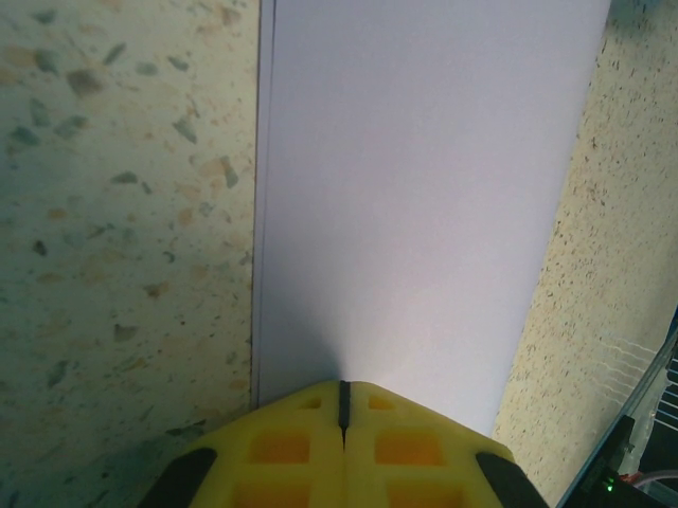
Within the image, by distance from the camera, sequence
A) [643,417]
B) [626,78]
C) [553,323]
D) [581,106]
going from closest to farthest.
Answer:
[581,106], [626,78], [553,323], [643,417]

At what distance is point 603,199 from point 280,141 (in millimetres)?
176

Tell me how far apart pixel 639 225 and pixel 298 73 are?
259 mm

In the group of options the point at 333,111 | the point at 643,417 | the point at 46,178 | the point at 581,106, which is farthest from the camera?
the point at 643,417

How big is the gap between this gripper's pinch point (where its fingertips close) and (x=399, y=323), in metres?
0.024

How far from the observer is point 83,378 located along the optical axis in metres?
0.056

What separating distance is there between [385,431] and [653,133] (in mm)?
227

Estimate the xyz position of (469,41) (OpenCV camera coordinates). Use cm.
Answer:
(2.9, -4.7, 9.1)

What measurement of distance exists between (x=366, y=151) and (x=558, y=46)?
3.23 inches

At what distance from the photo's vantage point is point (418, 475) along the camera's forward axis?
0.056 m

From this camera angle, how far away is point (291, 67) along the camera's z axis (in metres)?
0.064

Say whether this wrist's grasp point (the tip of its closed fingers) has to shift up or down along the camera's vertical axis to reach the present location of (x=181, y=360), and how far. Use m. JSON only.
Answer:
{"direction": "up", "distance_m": 0.017}

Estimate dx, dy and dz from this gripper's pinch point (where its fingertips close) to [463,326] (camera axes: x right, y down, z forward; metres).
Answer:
(0.037, -0.012, 0.033)

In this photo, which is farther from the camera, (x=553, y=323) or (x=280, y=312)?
(x=553, y=323)

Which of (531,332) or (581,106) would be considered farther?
(531,332)

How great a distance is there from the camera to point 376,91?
0.252 feet

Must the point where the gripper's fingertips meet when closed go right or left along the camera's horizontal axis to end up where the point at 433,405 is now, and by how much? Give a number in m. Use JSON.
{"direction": "right", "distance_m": 0.028}

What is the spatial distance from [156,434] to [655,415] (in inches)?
28.53

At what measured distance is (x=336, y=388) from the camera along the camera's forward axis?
8.5 centimetres

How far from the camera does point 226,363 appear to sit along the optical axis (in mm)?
72

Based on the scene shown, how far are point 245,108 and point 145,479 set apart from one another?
0.062 m

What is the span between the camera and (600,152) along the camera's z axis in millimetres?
165

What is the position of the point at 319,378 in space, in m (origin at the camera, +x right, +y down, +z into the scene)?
(-0.004, 0.027, 0.089)

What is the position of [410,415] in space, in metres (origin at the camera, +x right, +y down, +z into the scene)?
(0.013, 0.029, 0.073)

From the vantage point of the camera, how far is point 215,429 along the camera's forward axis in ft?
0.242

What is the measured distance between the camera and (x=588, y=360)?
9.95 inches

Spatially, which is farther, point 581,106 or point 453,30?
point 581,106
